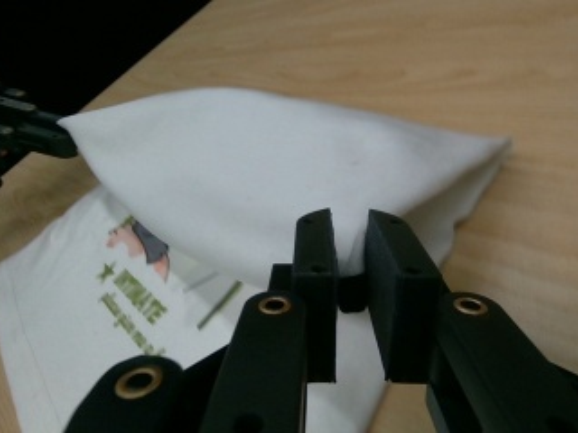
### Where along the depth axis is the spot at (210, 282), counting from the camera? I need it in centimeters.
22

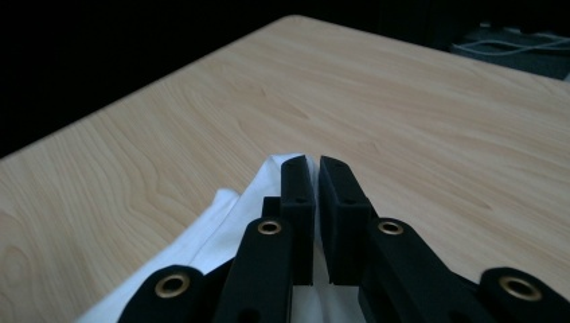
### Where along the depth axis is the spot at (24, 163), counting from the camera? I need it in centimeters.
33

